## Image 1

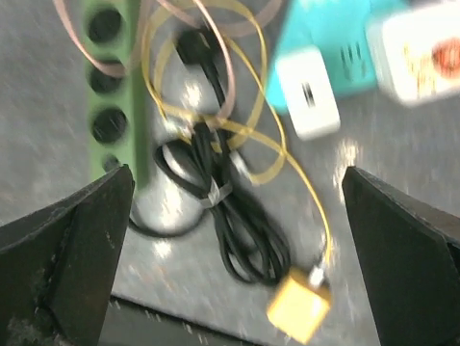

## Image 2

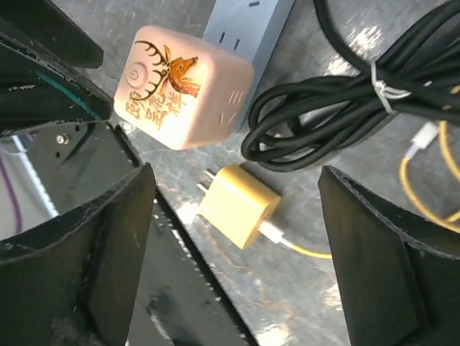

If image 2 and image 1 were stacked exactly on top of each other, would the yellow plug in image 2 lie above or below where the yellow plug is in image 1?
Above.
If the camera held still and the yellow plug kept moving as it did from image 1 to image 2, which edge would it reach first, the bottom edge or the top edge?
The top edge.
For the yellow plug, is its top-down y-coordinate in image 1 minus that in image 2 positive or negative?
Positive.
